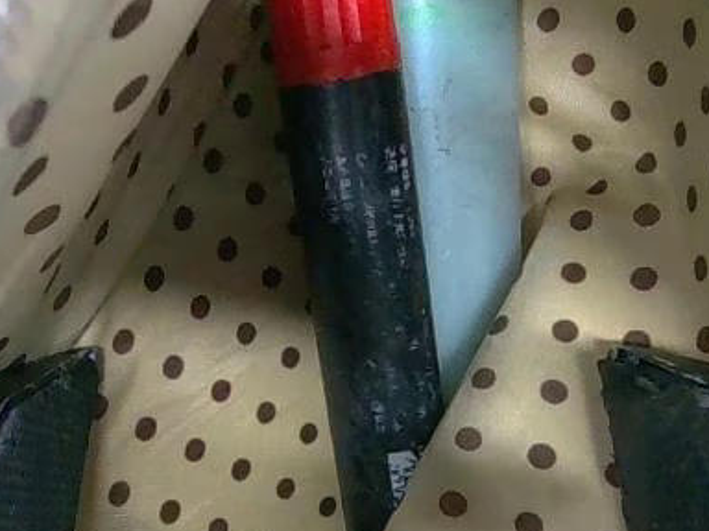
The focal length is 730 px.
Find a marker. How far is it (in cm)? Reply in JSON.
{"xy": [336, 58], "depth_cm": 9.1}
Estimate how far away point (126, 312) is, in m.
0.115
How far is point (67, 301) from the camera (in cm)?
10.2
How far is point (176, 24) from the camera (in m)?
0.068
